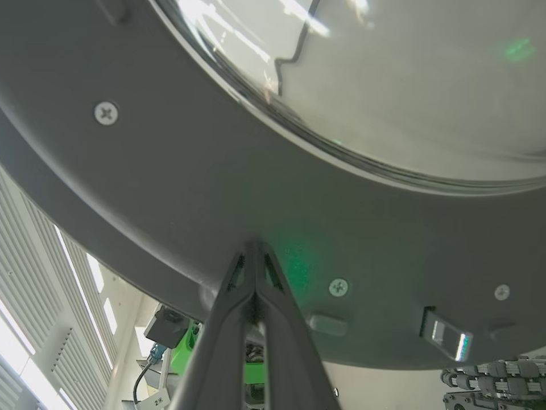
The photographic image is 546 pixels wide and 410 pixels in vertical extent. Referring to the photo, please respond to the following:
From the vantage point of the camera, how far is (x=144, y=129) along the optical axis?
0.099 m

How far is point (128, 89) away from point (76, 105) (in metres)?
0.020

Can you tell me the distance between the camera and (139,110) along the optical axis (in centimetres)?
10.0

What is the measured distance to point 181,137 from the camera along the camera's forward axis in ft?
0.331

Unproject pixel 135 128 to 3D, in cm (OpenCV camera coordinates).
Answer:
(-5.0, -2.8, 9.9)

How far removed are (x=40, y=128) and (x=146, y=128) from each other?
1.55 inches

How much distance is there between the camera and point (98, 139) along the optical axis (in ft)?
0.320

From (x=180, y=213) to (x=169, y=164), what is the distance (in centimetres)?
1.8

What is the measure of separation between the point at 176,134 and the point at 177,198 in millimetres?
23

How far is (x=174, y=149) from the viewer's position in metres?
0.100

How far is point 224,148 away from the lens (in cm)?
10.5

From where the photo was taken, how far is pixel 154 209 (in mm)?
103

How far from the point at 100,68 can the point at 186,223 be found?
64mm

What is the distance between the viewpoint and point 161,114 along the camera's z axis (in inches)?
3.97

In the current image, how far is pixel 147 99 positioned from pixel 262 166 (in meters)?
0.049

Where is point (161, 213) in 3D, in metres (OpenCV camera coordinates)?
(-0.043, 0.003, 0.104)

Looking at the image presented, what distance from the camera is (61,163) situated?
9.7cm

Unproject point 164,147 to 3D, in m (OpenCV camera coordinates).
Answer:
(-0.040, -0.021, 0.099)
